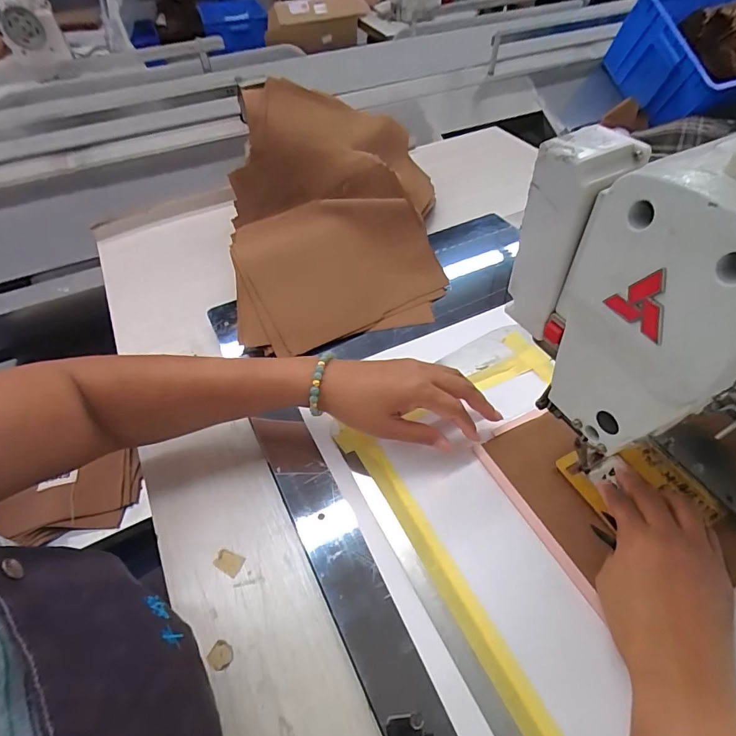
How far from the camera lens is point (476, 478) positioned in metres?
0.379

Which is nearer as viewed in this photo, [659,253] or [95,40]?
[659,253]

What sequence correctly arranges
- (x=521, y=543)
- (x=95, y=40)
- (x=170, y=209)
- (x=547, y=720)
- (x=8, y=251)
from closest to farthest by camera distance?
(x=547, y=720)
(x=521, y=543)
(x=170, y=209)
(x=8, y=251)
(x=95, y=40)

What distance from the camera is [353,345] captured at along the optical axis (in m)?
0.495

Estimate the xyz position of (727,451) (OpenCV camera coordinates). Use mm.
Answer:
(319, 75, 363)

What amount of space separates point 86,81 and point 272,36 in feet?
2.277

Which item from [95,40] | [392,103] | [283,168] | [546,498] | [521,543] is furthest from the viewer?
[95,40]

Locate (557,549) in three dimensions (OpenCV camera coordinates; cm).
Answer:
(15.2, 14.6, 32.8)

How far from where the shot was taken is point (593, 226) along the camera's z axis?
0.246 m

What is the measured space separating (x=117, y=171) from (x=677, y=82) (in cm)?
147.9

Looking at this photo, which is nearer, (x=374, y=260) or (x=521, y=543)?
(x=521, y=543)

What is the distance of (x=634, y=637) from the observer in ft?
0.816

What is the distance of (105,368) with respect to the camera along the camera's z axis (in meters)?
0.375

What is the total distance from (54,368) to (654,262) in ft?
1.411

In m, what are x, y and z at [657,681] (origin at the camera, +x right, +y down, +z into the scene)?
(0.168, 0.182, 0.229)

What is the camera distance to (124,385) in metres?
0.369

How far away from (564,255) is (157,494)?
40.6 cm

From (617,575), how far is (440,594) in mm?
126

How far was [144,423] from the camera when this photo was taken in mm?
381

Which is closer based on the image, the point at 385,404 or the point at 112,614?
the point at 112,614

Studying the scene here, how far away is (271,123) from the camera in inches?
23.89

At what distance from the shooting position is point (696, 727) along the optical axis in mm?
209

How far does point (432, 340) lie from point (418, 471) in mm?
177
